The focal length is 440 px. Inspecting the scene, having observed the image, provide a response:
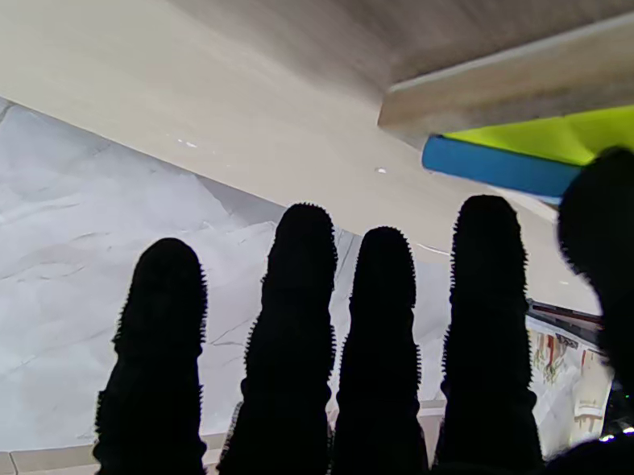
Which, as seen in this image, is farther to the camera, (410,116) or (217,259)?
(217,259)

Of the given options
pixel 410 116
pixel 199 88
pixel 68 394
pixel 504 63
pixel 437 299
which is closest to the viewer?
pixel 504 63

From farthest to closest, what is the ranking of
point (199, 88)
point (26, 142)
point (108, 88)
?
point (26, 142), point (108, 88), point (199, 88)

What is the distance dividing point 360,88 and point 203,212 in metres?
0.367

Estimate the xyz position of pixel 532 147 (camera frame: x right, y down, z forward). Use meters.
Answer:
(0.047, -0.019, 0.090)

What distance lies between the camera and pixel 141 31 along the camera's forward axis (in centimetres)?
13.3

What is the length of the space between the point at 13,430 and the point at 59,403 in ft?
0.114

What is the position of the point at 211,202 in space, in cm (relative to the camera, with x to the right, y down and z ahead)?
(-10.8, -3.7, 47.4)

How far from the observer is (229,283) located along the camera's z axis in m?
0.508

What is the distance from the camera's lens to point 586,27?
0.072 meters

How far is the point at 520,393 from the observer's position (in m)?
0.103

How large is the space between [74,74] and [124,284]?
0.880 feet

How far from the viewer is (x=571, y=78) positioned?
7.2cm

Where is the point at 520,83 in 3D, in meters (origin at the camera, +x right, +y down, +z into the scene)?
(0.040, -0.030, 0.081)

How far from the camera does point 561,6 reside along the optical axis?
70 mm

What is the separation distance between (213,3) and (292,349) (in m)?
0.083

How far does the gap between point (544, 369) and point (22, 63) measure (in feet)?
6.595

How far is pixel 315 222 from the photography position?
0.116 m

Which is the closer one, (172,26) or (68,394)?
(172,26)

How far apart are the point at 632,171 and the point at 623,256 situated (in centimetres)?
1.9

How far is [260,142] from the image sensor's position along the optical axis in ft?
0.731

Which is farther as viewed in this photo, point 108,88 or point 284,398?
point 108,88

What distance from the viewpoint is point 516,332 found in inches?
4.18
